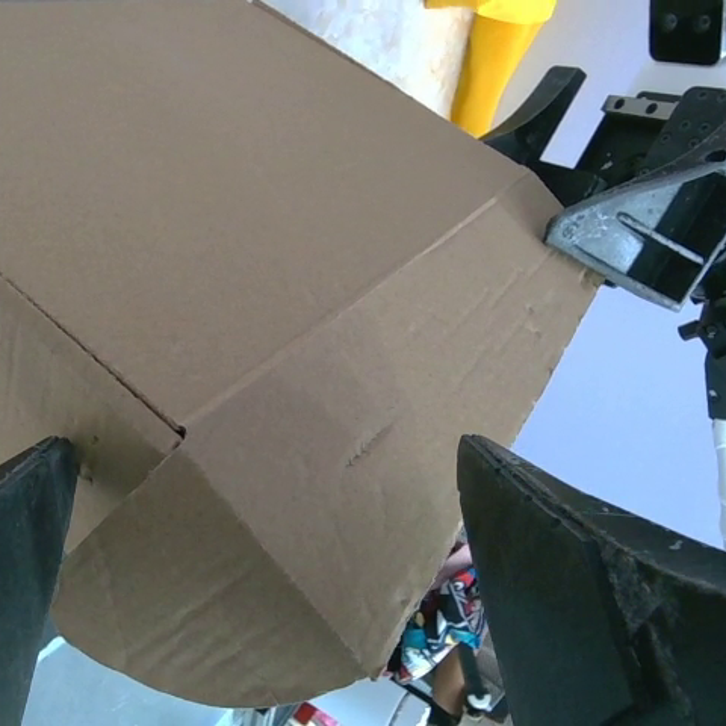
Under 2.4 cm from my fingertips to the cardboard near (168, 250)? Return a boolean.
False

